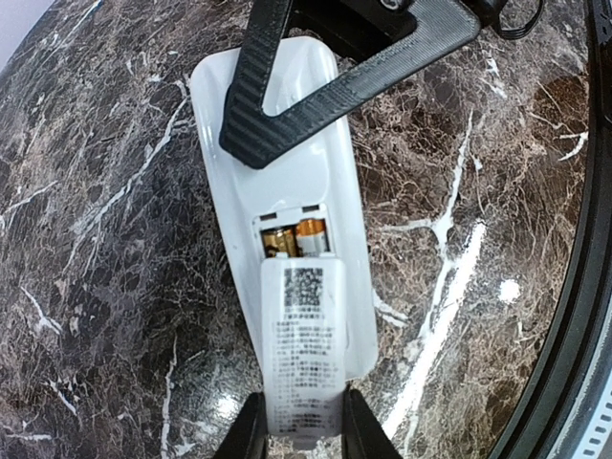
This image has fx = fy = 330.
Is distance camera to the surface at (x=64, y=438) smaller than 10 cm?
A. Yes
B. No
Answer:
B
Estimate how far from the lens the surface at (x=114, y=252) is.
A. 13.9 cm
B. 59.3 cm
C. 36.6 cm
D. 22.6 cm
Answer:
D
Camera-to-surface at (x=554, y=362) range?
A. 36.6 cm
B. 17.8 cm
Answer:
B
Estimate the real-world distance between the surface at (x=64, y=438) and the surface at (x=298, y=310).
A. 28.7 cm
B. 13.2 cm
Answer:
A
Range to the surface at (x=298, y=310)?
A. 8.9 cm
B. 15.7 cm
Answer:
A
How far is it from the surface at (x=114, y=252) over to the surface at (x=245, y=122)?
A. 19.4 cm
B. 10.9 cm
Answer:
A
